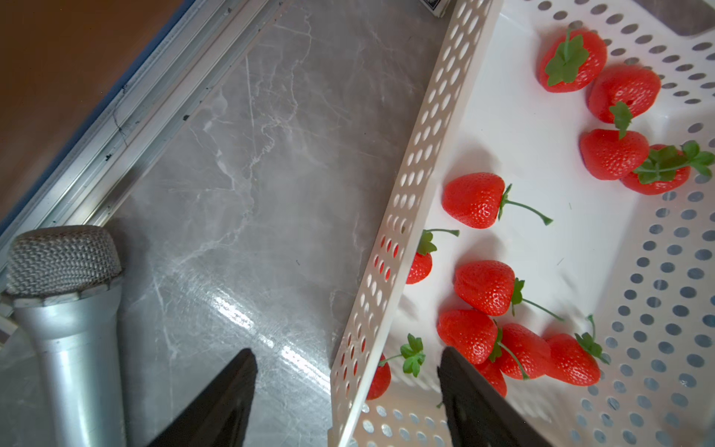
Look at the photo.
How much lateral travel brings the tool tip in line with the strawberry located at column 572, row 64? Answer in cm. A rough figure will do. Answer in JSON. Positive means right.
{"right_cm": 17}

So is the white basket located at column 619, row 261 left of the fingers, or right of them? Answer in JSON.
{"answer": "right"}

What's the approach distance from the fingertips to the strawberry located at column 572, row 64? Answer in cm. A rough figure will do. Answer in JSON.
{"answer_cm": 16}

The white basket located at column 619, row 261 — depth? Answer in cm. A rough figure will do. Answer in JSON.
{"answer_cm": 25}

